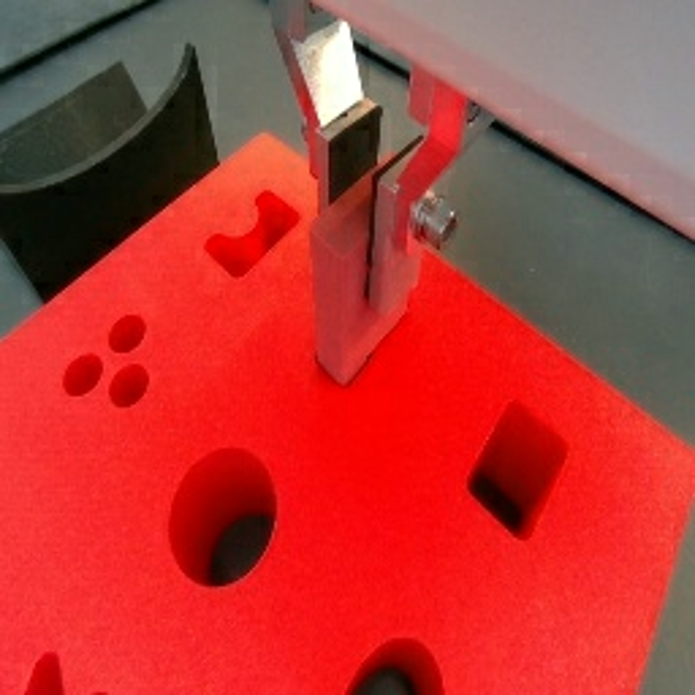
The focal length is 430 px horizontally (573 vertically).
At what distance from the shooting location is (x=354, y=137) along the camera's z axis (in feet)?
0.426

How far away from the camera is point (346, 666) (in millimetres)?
119

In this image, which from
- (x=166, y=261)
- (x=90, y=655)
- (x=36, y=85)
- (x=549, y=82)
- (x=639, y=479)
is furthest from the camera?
(x=36, y=85)

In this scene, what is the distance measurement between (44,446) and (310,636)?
0.352 feet

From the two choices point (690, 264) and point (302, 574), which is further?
point (690, 264)

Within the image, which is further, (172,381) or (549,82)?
(172,381)

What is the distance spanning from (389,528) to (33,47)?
0.439m

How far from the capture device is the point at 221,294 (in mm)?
182

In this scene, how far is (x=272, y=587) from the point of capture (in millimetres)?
129

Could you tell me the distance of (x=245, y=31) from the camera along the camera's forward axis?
390mm

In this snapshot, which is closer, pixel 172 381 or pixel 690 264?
pixel 172 381

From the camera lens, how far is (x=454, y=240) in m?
0.264

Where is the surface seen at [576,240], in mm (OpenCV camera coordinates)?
(148, -52, 263)

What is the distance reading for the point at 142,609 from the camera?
126 mm

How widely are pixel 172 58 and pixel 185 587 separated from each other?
14.25 inches

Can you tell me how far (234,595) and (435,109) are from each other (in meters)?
0.115

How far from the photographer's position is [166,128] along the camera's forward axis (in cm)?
23.7

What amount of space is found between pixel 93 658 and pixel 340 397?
0.316ft

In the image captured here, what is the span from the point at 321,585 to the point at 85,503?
8.2 cm

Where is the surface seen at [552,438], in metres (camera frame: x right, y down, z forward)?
(0.077, 0.024, 0.153)

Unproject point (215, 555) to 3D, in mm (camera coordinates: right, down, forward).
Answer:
(-51, 64, 176)

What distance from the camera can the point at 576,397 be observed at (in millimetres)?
157

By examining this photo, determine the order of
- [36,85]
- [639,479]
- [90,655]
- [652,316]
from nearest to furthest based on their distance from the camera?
[90,655] < [639,479] < [652,316] < [36,85]
